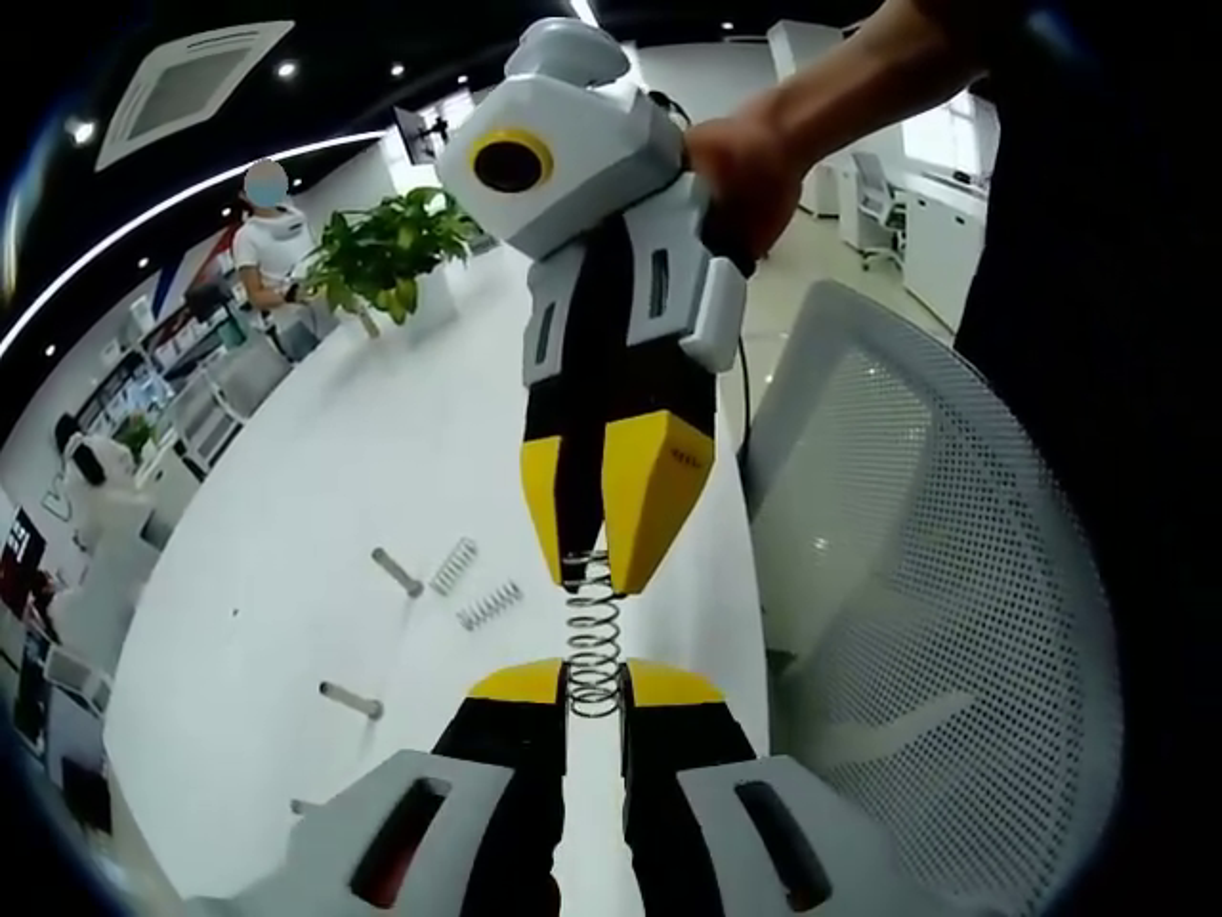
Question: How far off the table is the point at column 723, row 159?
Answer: 239 mm

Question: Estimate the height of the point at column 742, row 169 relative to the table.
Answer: 234 mm

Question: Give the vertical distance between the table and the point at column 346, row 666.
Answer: 0 mm

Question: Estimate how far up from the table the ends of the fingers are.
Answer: 128 mm

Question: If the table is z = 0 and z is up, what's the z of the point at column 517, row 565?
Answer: 0 mm

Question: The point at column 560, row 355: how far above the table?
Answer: 188 mm

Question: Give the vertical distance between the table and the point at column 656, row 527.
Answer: 169 mm

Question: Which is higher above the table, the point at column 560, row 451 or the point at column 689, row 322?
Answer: the point at column 689, row 322

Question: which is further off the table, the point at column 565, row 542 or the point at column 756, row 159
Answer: the point at column 756, row 159

